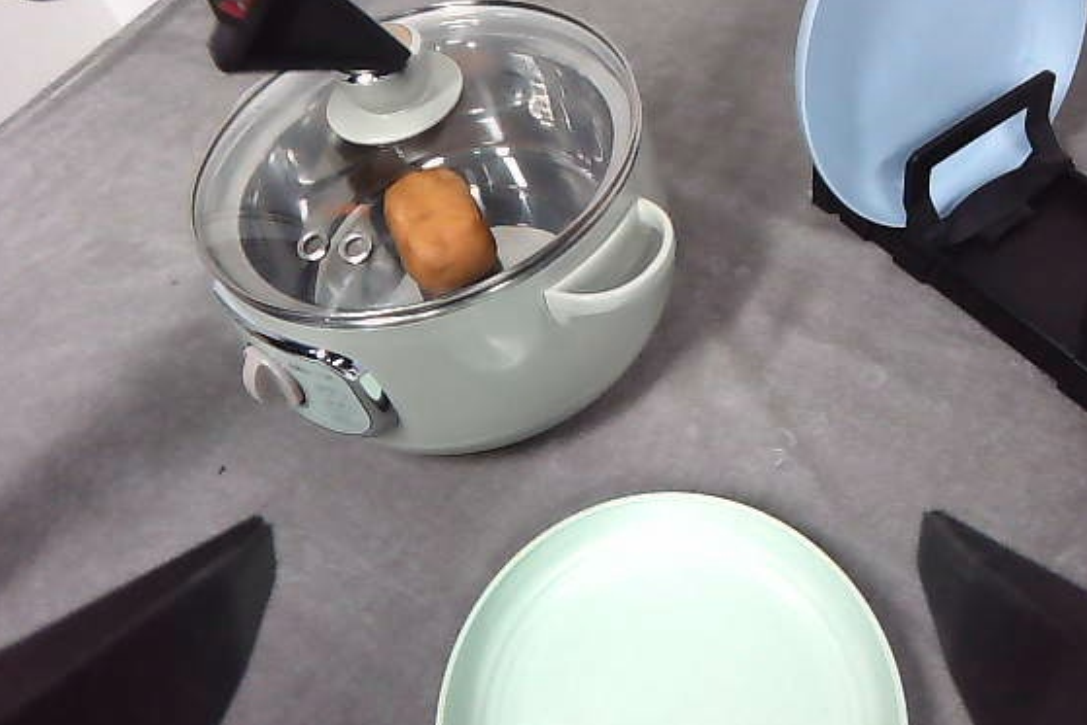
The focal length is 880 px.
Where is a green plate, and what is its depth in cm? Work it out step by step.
Location: (671, 650)
Edges: (455, 647), (887, 647)
Apparent size = 887 - 455 = 432 px
Real size: about 19.2 cm
Depth = focal length * real size / apparent size = 880 * 19.2 / 432 = 39.1 cm
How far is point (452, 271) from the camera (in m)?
0.477
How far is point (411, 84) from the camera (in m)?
0.421
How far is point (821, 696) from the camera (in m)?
0.384
